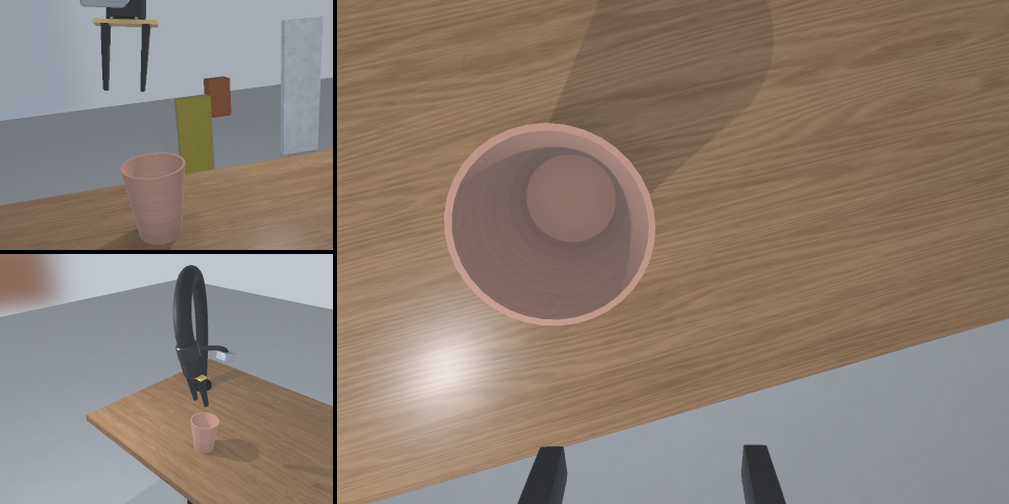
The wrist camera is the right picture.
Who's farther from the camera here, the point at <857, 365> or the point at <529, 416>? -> point at <857, 365>
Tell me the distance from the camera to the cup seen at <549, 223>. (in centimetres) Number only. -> 30.6
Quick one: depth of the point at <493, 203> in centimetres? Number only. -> 24.3
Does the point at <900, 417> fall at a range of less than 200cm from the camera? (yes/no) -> Yes.
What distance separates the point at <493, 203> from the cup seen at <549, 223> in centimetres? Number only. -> 6.4
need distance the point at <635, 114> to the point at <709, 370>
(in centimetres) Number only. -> 19.0
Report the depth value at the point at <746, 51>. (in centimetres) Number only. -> 30.0
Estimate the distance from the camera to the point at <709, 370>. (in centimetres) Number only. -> 35.1
